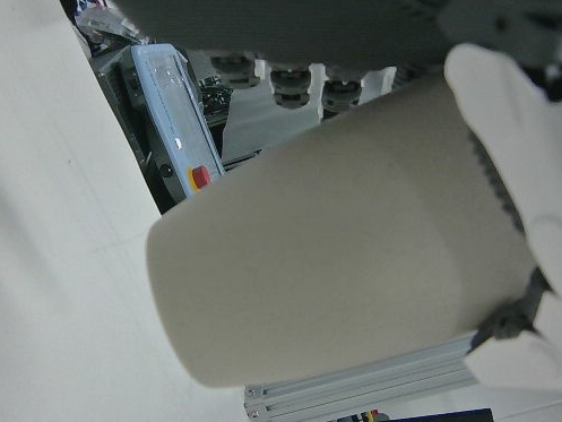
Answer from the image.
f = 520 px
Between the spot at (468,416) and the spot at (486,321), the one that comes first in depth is the spot at (486,321).
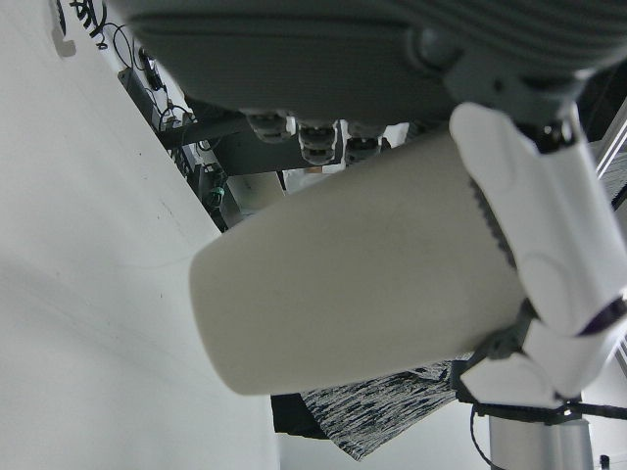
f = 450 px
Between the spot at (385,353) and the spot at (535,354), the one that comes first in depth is the spot at (535,354).
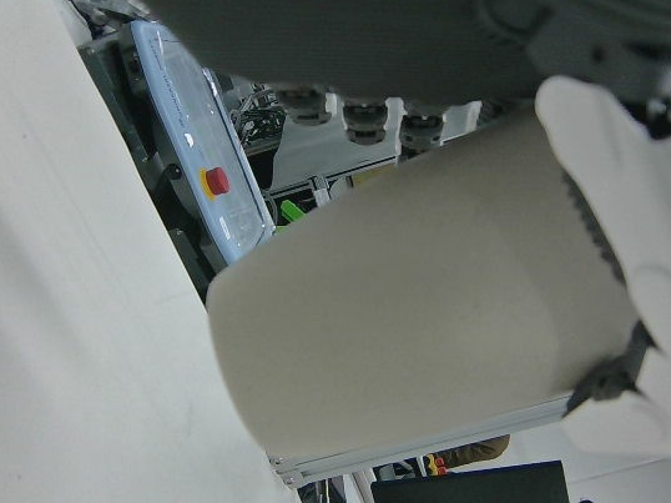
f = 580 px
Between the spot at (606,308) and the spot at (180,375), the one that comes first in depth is the spot at (606,308).
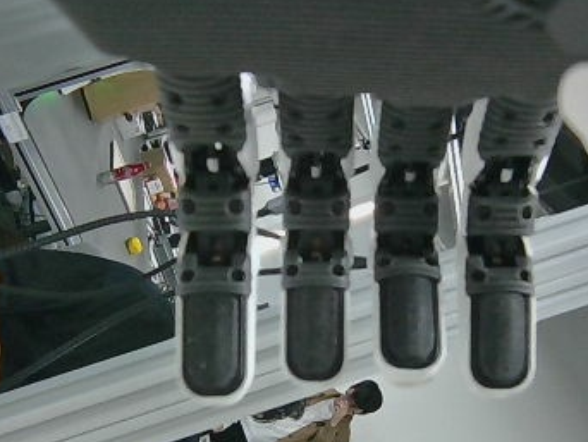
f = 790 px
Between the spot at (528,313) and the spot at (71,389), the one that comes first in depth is the spot at (528,313).
